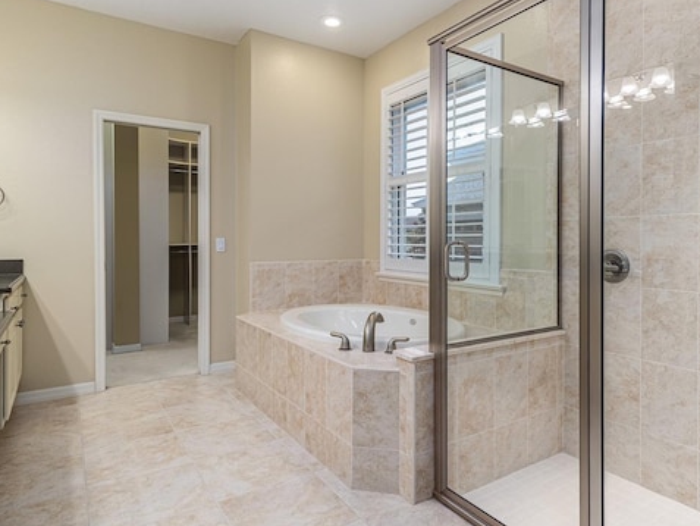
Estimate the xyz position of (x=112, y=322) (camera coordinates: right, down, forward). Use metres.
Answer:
(-2.29, 0.58, 4.99)

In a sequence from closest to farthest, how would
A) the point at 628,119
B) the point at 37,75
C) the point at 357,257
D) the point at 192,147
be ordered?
1. the point at 628,119
2. the point at 37,75
3. the point at 357,257
4. the point at 192,147

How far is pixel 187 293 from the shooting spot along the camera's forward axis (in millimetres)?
6645

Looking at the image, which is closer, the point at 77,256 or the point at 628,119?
the point at 628,119

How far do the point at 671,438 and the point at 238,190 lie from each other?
11.0ft

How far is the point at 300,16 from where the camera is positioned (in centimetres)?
351

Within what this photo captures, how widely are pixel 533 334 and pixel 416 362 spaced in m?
0.55

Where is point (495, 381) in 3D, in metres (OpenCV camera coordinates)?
(0.64, 0.52, 2.10)

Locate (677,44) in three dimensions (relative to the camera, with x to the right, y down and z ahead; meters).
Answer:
(1.37, -0.91, 1.90)

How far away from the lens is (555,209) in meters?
2.05

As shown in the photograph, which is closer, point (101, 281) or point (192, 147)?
point (101, 281)

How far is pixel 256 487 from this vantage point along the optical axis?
225 centimetres

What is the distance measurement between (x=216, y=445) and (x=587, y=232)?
7.19 feet

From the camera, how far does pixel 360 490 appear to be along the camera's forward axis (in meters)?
2.18

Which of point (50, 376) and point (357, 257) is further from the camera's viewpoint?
point (357, 257)

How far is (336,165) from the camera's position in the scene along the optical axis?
4.14 meters

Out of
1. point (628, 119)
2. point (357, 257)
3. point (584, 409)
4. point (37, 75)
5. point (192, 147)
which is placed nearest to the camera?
point (584, 409)

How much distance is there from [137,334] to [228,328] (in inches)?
56.6

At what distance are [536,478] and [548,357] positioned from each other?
1.68ft

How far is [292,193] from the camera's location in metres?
3.96

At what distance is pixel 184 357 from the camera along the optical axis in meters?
4.71

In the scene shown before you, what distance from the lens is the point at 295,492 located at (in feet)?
7.18

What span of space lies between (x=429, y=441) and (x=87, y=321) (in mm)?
2705
